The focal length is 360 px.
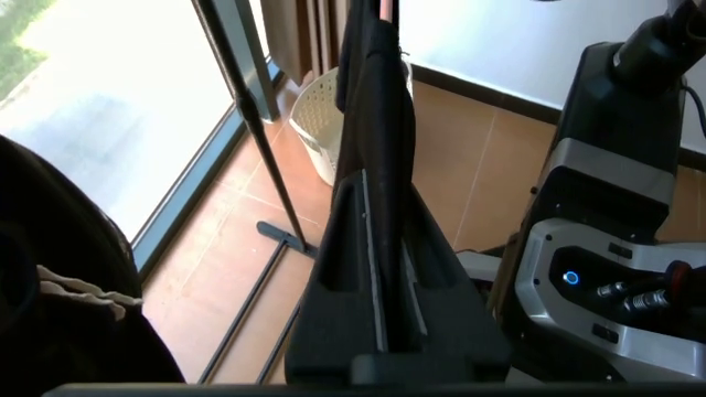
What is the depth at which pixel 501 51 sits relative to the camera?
4.360ft

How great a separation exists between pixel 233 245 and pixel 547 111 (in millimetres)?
1354

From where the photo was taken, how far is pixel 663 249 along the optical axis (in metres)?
0.410

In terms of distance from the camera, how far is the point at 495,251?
3.526 ft

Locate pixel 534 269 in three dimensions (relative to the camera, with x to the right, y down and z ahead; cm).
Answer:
(22.5, 8.8, 43.0)

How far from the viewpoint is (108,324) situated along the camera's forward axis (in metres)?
0.386

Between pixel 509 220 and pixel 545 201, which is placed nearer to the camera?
pixel 545 201

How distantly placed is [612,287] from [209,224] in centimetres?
124.2

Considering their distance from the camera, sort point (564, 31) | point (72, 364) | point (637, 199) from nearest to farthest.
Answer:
point (72, 364), point (637, 199), point (564, 31)

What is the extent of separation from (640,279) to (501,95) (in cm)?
124.9

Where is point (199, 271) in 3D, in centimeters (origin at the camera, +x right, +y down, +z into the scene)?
(-53.0, 26.3, 125.1)

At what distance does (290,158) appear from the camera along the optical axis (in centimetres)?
147.3

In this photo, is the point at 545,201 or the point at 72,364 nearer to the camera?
the point at 72,364

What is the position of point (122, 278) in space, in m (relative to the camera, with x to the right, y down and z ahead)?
(-0.292, 0.105, 0.456)

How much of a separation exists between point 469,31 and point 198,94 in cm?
104.5

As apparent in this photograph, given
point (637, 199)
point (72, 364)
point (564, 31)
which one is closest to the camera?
point (72, 364)

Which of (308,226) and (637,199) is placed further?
(308,226)

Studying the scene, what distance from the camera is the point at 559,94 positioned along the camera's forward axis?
54.06 inches

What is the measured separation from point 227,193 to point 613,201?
1.240 metres

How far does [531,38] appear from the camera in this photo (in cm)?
124.0

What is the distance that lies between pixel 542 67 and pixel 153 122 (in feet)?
4.615

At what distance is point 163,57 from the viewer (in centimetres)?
112.9

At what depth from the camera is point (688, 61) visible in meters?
0.460
